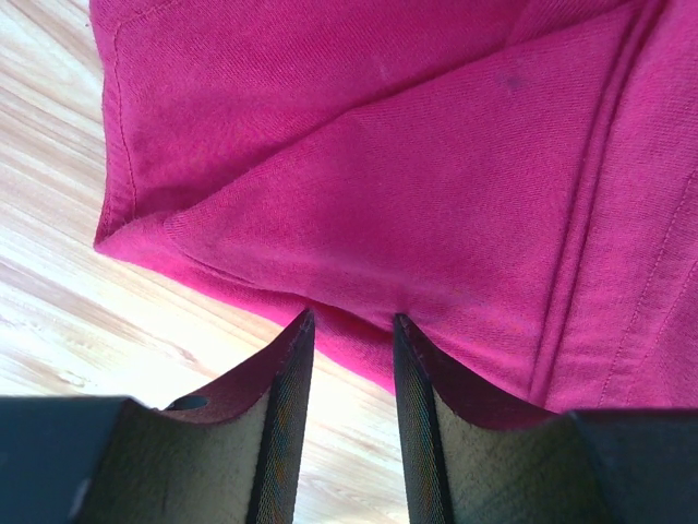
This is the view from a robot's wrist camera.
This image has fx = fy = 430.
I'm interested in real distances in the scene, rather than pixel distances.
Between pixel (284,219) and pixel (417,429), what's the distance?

7.0 centimeters

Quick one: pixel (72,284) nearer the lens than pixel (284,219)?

Nope

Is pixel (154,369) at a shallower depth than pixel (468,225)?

Nope

